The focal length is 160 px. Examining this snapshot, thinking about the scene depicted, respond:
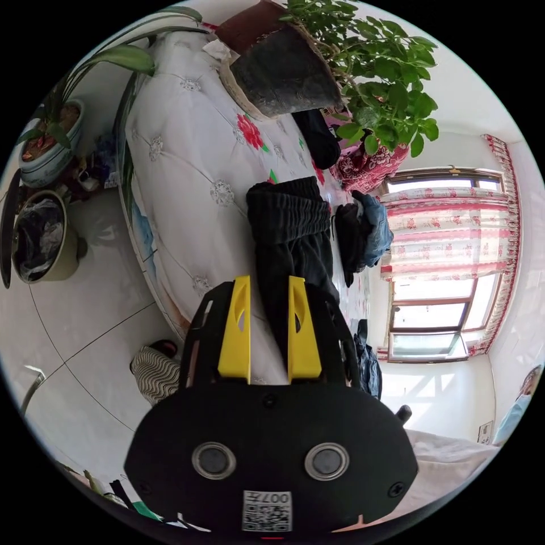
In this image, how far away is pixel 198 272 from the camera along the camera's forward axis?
18.2 centimetres

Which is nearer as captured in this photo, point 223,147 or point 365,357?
point 223,147

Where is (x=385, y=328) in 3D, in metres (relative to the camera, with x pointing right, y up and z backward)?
(1.885, -0.875, -2.276)

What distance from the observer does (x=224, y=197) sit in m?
0.182

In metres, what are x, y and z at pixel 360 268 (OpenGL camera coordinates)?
(0.442, 0.050, -0.763)

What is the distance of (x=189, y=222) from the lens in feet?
0.533

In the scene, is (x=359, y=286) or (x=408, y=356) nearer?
(x=359, y=286)

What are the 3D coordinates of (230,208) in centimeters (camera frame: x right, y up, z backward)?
(-5.7, 8.9, -19.1)

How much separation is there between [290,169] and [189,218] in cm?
31.5

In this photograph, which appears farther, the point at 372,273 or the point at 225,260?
the point at 372,273

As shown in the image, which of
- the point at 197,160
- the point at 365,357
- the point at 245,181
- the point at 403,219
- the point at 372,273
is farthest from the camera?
the point at 372,273

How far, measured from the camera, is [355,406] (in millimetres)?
42

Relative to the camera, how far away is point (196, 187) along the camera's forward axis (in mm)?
155

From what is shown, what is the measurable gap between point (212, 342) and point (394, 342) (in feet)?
11.439

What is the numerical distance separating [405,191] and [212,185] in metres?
2.228

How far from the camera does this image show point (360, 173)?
2.658 feet

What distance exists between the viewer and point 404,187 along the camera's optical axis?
1.391m

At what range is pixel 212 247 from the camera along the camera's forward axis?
0.595 ft

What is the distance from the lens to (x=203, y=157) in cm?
15.4

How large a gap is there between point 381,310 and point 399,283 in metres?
0.535

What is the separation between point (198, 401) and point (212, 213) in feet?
0.600

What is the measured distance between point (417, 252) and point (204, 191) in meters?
2.441

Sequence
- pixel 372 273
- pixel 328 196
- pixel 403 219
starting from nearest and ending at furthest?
pixel 328 196 → pixel 403 219 → pixel 372 273
